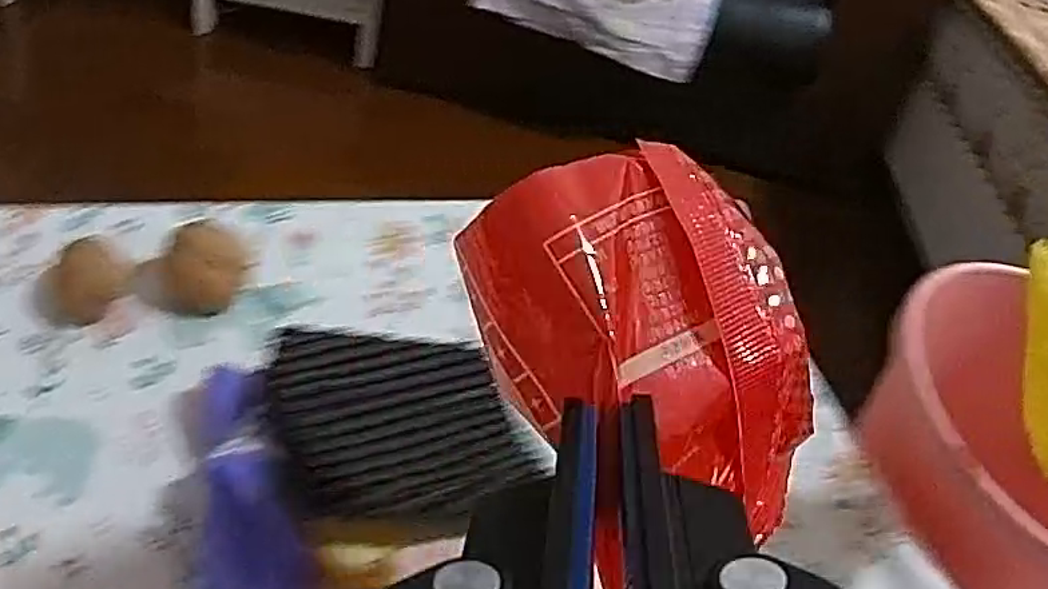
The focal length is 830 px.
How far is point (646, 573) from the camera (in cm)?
8.3
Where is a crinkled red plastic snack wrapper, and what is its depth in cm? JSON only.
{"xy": [614, 278], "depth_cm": 13.2}
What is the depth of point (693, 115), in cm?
141.5
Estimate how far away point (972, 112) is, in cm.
116.9
